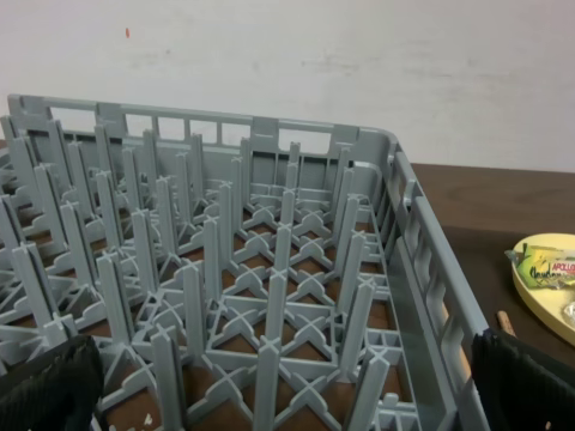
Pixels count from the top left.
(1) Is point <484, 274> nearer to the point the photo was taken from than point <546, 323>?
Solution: No
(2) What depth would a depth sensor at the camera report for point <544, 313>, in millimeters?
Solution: About 329 mm
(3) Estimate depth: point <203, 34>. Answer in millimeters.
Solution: About 524 mm
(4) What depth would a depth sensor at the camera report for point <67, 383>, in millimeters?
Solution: About 80 mm
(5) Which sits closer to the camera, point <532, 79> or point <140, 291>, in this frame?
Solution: Point <140, 291>
